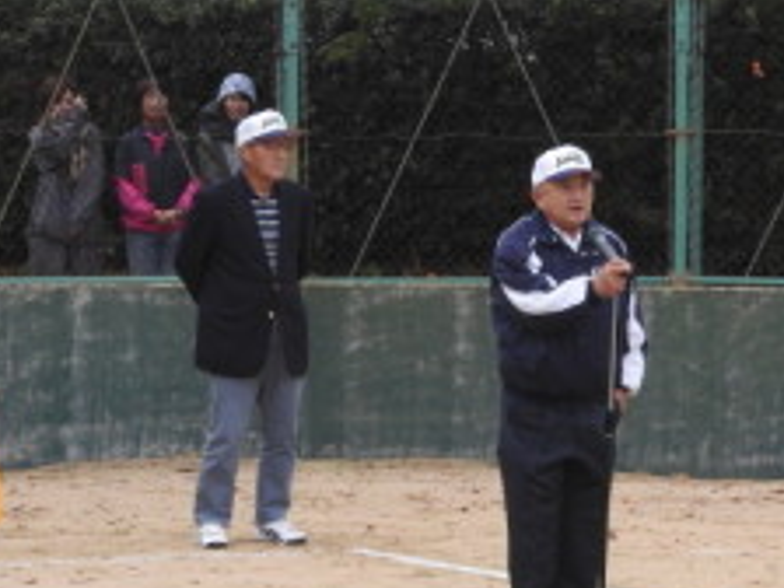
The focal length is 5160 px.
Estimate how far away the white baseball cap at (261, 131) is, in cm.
2100.0
